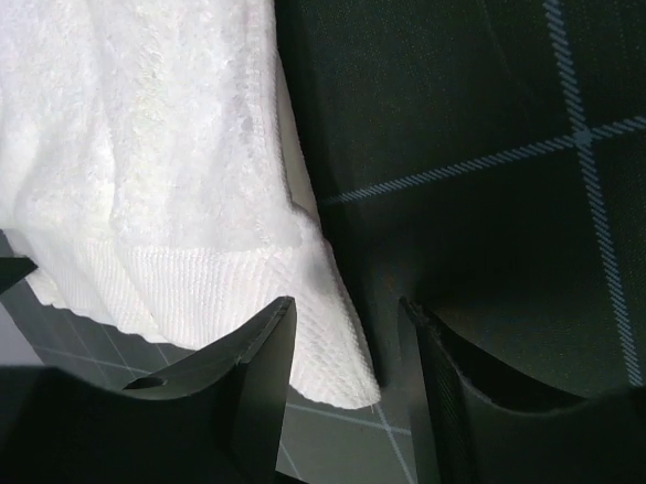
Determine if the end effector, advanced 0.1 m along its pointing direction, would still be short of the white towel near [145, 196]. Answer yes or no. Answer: no
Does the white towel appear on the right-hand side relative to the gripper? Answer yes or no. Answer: no
